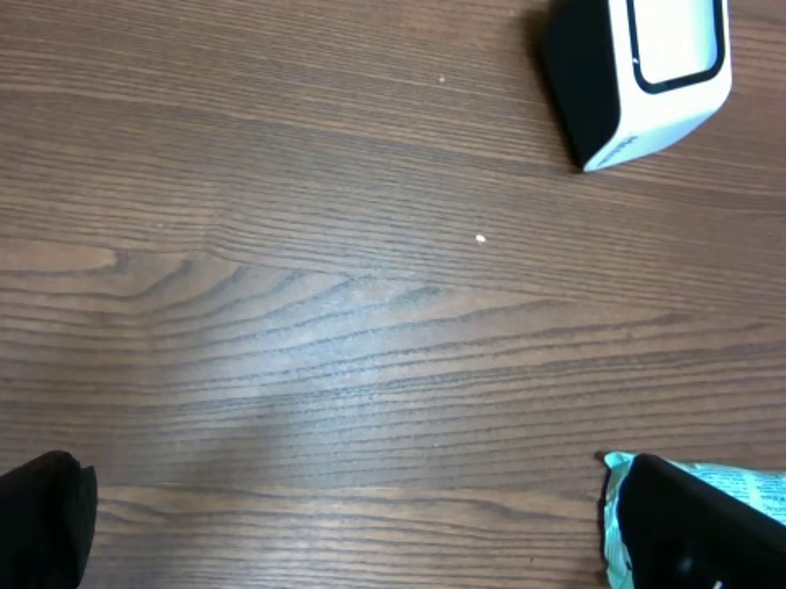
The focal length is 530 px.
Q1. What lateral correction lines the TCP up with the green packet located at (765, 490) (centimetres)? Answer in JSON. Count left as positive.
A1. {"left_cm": -26.1}

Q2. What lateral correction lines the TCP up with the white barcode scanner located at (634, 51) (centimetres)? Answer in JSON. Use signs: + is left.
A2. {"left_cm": -17.0}

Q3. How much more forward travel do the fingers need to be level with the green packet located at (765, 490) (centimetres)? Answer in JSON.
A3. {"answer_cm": 16.7}

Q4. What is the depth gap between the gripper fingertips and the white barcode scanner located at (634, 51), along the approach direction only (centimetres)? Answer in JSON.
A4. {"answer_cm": 26.3}

